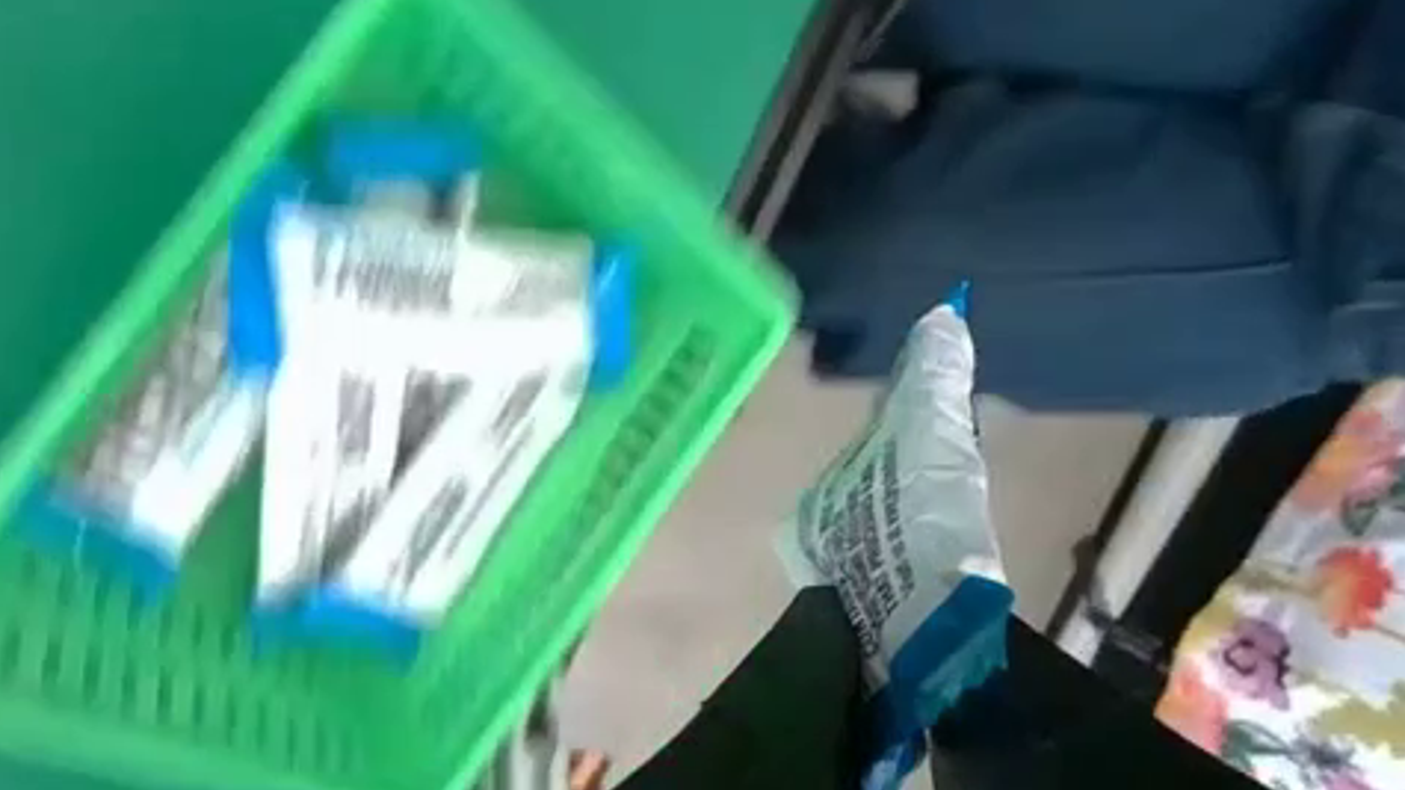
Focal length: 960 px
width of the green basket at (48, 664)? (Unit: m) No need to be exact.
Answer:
I'd put it at 0.15 m.
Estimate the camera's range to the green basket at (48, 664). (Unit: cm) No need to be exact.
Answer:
Its depth is about 17 cm.
